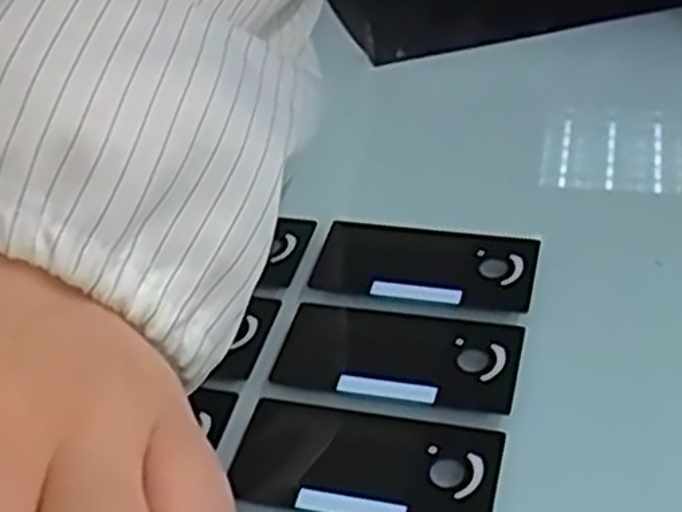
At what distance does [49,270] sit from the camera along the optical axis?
175 millimetres

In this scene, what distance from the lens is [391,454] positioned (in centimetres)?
20.3

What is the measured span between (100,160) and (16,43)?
2.8cm

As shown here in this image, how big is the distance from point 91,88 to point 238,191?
3.6 cm

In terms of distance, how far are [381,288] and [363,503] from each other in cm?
6.6

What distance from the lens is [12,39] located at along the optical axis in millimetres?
182

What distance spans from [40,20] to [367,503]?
121 millimetres

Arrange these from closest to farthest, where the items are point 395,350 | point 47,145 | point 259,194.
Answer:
point 47,145, point 259,194, point 395,350

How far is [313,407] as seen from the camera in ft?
0.705

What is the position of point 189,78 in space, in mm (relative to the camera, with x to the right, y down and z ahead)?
(-33, -38, 198)

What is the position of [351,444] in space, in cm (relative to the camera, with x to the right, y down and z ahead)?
(0.2, 4.3, 20.7)

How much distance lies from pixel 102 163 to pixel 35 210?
0.016 m

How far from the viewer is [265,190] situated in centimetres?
20.1

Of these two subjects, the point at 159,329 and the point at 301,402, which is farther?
the point at 301,402

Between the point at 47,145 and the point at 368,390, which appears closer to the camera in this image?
the point at 47,145

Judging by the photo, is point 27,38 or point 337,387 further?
point 337,387

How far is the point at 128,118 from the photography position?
0.186 metres

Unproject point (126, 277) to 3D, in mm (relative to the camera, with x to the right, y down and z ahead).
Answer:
(-43, 4, 181)

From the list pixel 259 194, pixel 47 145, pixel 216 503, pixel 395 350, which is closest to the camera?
pixel 216 503

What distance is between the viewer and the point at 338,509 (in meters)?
0.193

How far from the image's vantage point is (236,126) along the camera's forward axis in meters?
0.200

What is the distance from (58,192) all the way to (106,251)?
1.4cm

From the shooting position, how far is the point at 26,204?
17.2 centimetres
